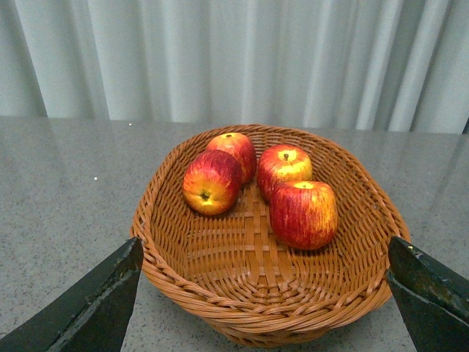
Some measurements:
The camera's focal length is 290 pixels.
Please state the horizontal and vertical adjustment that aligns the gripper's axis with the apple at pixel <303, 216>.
5.4 cm right, 9.0 cm down
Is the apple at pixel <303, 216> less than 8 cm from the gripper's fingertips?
No
